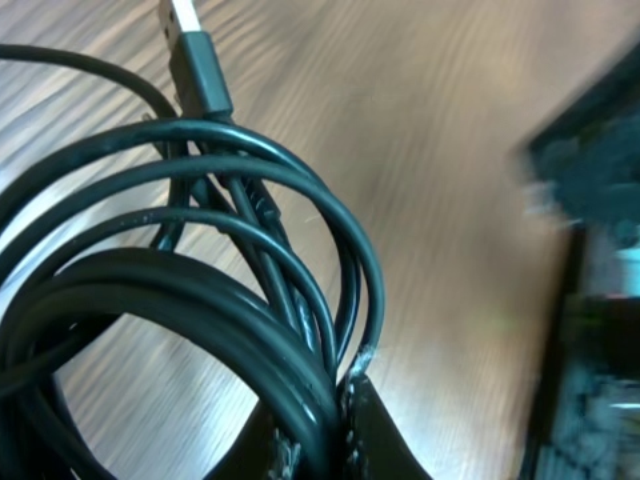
Let me know the depth of point 616,190. Tell me briefly.
Answer:
Around 4 in.
Tell me which of point 408,100 and point 154,447 is more distant from the lens. Answer in a sentence.
Answer:
I think point 408,100.
What's the range from the camera to point 152,359? Tell me briefly.
Answer:
Maybe 8 in.
Please tell me whether point 411,134 or point 399,378 is farther from the camera. Answer in a sentence.
Answer:
Point 411,134 sits farther back.
Please compute the straight-line distance between point 411,134 and point 399,378. Answer in a sentence.
Answer:
It's about 7 in.
How far does point 408,100 sit from point 392,326? Tell me briefly.
Answer:
Roughly 6 in.
please estimate depth for point 392,326
Tell me briefly.
Answer:
Roughly 11 in from the viewpoint.
